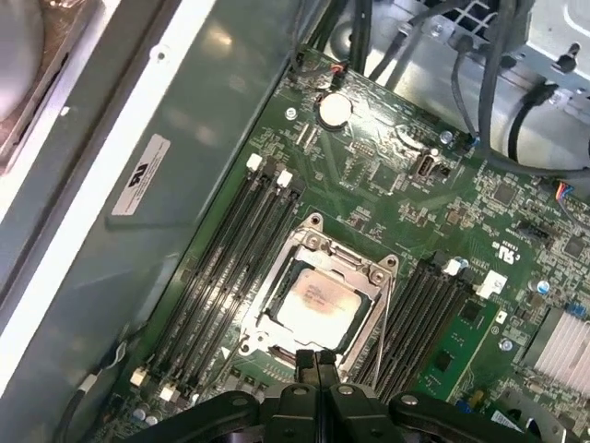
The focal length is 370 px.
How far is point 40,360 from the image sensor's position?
0.124 m

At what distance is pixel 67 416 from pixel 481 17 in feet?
1.052

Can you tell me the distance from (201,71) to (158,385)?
0.183 m

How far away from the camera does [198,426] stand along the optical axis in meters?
0.094

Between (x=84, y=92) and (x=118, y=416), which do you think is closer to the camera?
(x=84, y=92)

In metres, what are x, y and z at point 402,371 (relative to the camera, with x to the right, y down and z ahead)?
(0.070, 0.093, 0.234)

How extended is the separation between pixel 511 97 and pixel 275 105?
0.162 meters

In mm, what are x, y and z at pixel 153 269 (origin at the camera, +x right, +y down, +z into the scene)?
(-76, 24, 200)

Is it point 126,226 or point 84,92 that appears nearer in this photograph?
point 84,92

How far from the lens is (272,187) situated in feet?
0.751

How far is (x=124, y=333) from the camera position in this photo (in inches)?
8.72

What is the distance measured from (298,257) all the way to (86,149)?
0.513ft

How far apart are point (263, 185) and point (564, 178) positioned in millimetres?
187

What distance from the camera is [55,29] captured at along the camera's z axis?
9.70 inches

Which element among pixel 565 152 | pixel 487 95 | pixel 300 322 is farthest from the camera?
pixel 565 152

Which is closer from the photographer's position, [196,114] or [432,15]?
[196,114]

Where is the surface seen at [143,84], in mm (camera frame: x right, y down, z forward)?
(-35, -33, 85)

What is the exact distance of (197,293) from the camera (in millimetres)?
233

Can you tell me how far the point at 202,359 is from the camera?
0.762ft

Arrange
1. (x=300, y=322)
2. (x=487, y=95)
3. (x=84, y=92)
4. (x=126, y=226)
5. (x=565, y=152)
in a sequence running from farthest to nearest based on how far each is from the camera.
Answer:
(x=565, y=152) → (x=300, y=322) → (x=487, y=95) → (x=126, y=226) → (x=84, y=92)

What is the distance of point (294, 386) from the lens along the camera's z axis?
119 mm

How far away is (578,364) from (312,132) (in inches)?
8.76

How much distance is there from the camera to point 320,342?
22.8 cm
